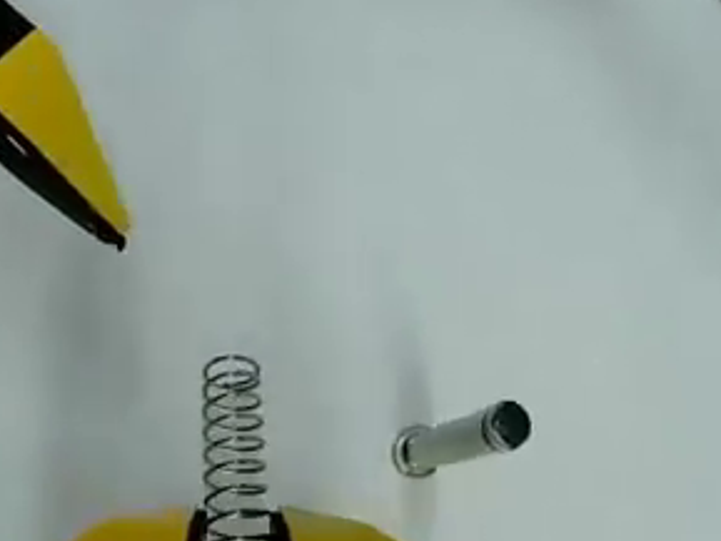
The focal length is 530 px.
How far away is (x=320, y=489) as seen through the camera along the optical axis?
0.497ft

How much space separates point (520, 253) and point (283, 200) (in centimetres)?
10.2

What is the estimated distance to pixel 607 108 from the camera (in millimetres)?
294

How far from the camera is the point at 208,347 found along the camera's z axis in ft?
0.532

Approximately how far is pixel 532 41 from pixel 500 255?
170 mm

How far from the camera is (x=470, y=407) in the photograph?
0.591ft

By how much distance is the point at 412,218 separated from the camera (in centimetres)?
21.1

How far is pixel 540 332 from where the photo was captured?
0.670ft

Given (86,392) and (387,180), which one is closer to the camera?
(86,392)

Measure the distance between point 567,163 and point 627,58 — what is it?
15.7 centimetres

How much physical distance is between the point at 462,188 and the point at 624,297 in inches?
3.72

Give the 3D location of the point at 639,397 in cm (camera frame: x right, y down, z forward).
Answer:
(12.7, 5.2, 20.7)

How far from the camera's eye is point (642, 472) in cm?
19.0

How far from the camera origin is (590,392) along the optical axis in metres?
0.199

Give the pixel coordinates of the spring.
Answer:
[235,437]

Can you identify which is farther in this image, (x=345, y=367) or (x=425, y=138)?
(x=425, y=138)

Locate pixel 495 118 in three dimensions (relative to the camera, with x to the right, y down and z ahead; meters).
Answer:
(0.071, -0.076, 0.256)

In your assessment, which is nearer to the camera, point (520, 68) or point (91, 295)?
point (91, 295)

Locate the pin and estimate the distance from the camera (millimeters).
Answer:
[465,440], 124 millimeters
